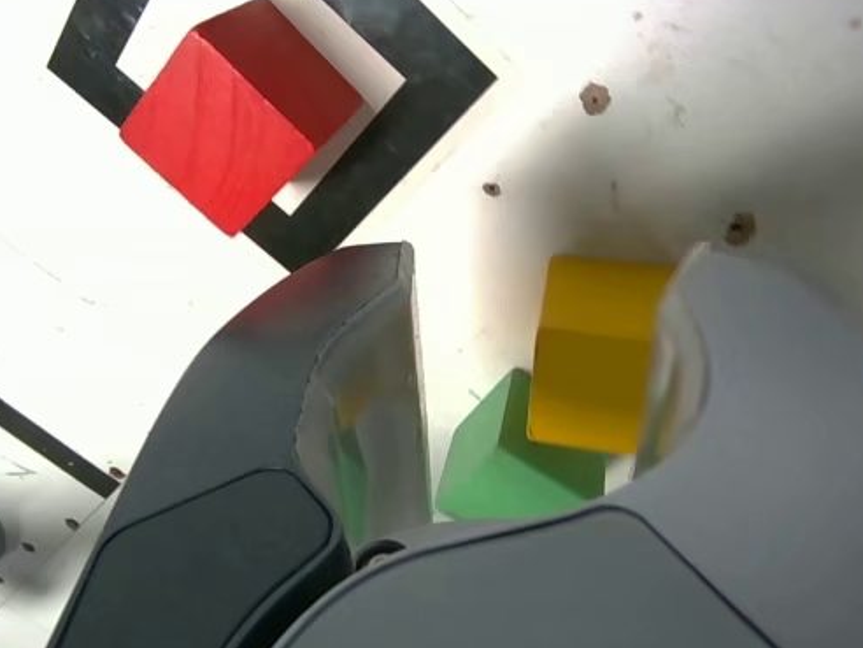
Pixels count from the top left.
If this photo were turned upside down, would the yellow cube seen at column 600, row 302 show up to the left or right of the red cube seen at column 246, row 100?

left

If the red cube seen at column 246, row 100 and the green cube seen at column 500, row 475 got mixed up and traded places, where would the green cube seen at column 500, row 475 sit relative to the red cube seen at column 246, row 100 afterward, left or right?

left

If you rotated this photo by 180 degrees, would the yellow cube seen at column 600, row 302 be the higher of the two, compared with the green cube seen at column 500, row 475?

no

